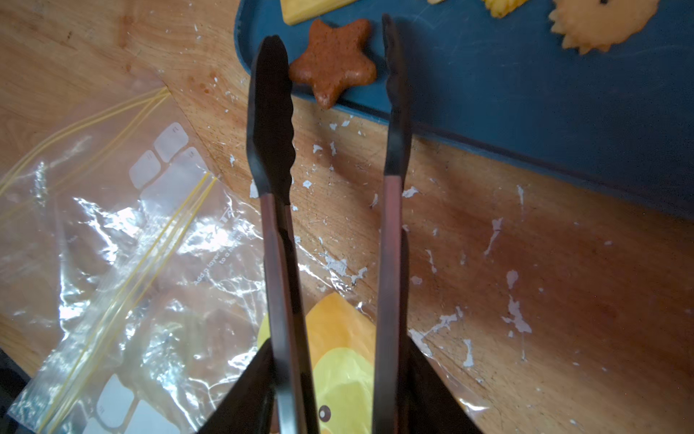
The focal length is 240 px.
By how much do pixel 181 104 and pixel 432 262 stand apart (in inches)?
8.10

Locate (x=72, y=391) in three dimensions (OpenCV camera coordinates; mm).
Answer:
(-162, 102, 147)

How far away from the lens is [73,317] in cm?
15.7

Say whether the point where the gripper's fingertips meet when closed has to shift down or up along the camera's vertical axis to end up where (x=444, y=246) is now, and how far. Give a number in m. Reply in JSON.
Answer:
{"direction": "up", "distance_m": 0.032}

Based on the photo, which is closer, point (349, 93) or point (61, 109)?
point (349, 93)

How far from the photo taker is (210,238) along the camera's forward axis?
0.171 metres

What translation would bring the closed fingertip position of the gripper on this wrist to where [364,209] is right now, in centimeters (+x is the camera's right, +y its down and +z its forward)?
(1.5, -5.2, 5.9)

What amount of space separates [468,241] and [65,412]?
258 mm

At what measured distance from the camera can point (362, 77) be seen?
5.53 inches

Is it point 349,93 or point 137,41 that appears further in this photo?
point 137,41

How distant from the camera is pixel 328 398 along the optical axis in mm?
142

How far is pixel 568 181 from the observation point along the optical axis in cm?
12.6

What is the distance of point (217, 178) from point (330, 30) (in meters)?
0.118

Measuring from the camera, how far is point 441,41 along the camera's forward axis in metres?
0.142

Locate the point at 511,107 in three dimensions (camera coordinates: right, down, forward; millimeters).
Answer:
(96, -54, 135)

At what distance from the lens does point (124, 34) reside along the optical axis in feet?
0.636

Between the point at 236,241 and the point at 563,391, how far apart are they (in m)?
0.209

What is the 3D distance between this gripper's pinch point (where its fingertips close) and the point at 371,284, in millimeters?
61

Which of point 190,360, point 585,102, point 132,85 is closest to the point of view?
point 585,102

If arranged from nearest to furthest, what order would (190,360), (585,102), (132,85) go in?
(585,102) < (190,360) < (132,85)

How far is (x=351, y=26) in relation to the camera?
5.63 inches

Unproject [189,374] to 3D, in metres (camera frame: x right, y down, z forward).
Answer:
(-0.090, 0.092, 0.147)

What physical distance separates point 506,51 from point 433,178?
75 millimetres

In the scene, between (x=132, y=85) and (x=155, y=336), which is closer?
(x=155, y=336)

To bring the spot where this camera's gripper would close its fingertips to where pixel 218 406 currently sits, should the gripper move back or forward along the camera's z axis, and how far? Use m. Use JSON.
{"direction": "back", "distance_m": 0.031}

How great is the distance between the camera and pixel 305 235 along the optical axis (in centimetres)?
16.1

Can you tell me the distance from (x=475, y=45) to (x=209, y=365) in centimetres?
23.6
